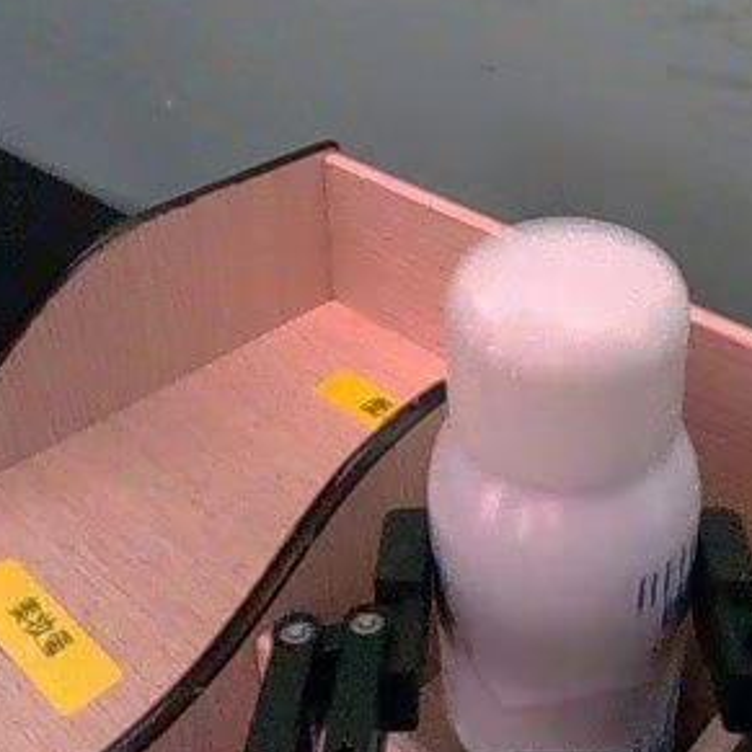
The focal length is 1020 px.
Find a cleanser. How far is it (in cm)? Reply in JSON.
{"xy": [567, 487], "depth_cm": 13.5}
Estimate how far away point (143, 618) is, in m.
0.23
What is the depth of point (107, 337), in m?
0.28
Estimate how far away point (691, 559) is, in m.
0.15
